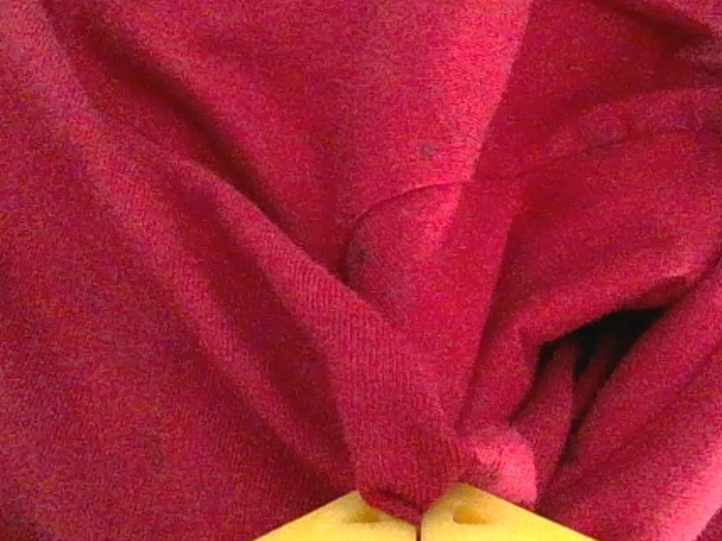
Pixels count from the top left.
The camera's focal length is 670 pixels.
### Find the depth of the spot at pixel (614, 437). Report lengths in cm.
Around 11.0 centimeters.

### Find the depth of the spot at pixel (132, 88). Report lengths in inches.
It's 6.6 inches away.

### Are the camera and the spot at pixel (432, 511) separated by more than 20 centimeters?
no

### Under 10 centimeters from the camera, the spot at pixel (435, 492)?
yes

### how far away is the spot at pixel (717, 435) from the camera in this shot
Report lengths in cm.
10.6 centimeters.

